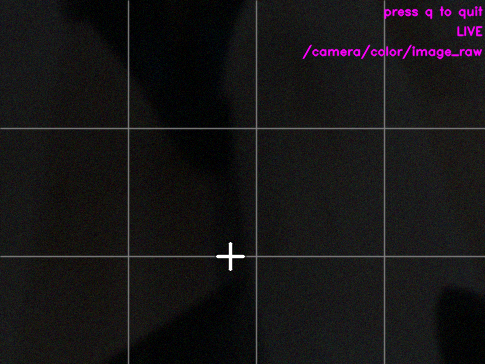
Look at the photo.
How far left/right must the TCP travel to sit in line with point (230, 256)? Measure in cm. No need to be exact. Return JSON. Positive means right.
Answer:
{"right_cm": -4}
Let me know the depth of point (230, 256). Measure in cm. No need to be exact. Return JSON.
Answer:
{"answer_cm": 18}
